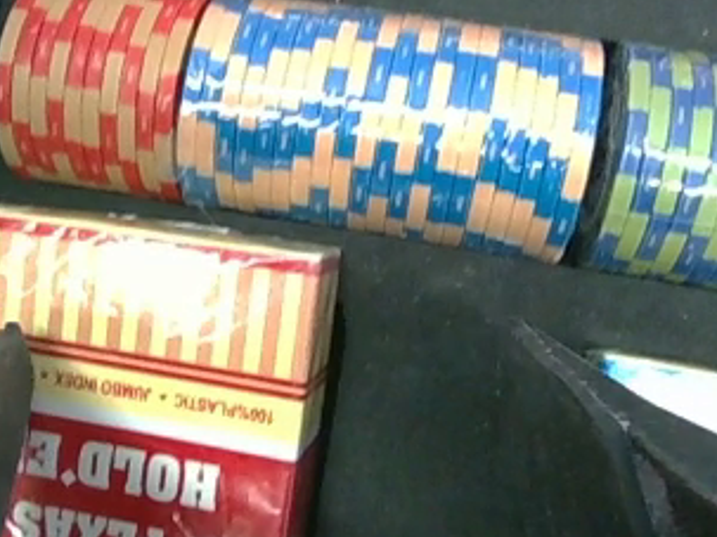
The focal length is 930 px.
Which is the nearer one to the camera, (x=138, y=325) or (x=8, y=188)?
(x=138, y=325)

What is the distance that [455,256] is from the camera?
0.16 meters

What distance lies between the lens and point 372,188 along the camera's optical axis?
0.15 metres

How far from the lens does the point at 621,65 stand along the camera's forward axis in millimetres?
151

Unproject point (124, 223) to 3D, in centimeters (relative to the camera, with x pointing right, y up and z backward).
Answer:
(-3.9, 0.8, -15.4)

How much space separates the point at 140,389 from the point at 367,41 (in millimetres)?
68

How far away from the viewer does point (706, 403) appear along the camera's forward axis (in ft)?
0.47

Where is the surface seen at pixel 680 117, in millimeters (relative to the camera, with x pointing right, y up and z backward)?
(50, 24, -146)

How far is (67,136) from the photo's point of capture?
159 millimetres

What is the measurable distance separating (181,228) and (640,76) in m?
0.08

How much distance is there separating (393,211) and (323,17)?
35 mm

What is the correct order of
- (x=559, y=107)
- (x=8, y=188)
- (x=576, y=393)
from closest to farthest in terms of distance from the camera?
(x=576, y=393) → (x=559, y=107) → (x=8, y=188)

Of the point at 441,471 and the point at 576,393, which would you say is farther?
the point at 441,471

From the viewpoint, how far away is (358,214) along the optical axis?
0.16 metres

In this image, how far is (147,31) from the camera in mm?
155

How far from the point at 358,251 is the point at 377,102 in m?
0.03

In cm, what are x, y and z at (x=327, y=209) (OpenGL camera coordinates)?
(-0.5, 1.0, -16.0)

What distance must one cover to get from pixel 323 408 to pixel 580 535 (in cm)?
6.0

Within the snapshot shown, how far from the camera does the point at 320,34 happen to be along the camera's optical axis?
0.15 metres

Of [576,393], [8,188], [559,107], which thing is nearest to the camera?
[576,393]

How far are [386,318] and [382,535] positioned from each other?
0.04 metres

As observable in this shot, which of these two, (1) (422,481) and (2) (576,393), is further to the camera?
(1) (422,481)

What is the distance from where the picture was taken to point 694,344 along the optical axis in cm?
15.9
